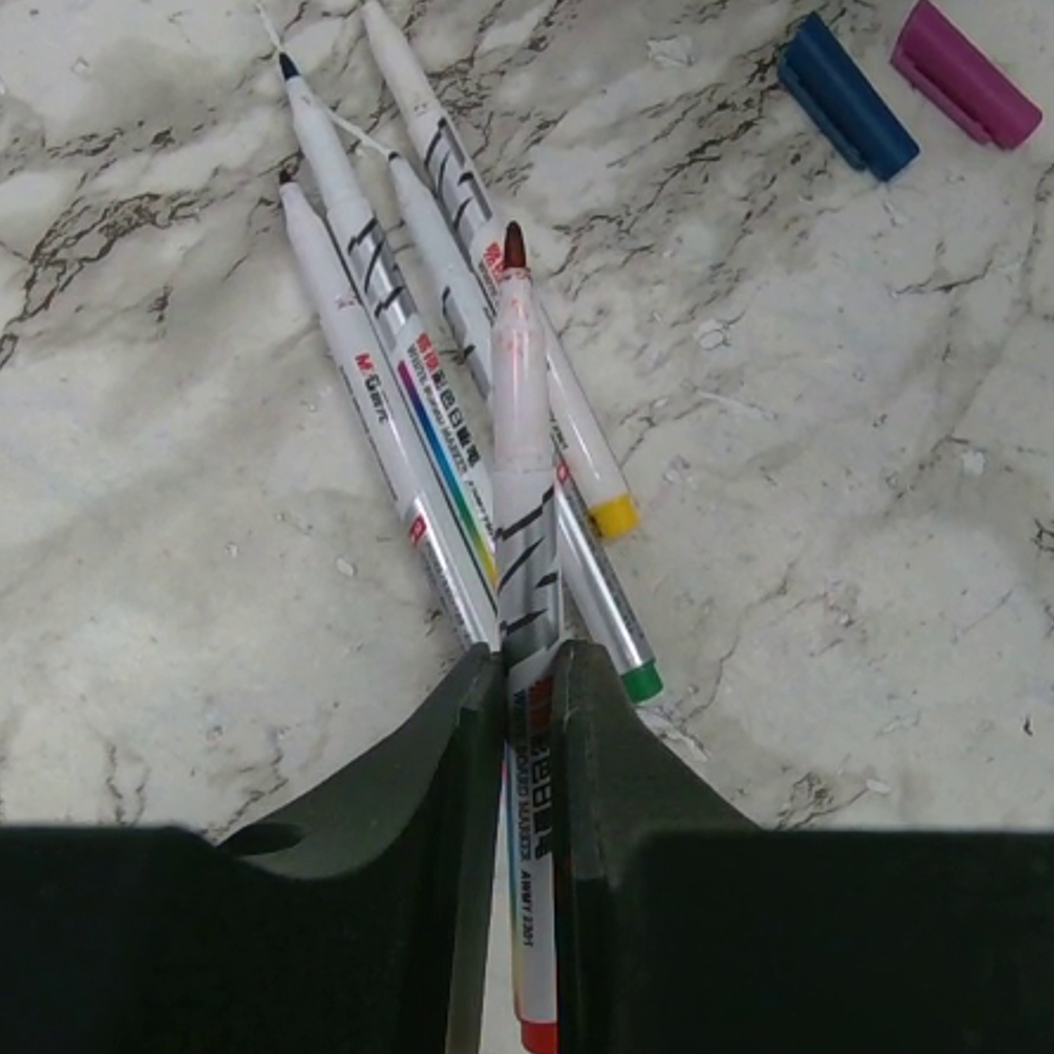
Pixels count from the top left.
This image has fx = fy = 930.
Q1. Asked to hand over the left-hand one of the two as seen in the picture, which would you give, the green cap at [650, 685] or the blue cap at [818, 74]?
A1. The green cap.

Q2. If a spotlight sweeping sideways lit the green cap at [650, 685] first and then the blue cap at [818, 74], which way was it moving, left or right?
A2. Right.

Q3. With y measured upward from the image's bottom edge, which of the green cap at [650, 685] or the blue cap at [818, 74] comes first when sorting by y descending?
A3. The blue cap.

